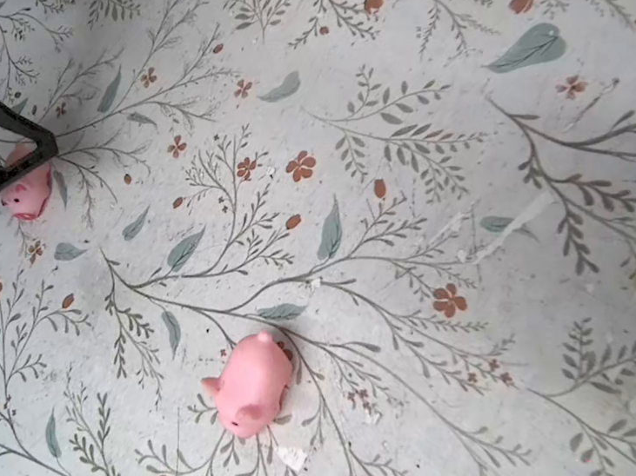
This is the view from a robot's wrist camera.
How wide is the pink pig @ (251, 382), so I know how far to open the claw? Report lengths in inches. around 1.6 inches
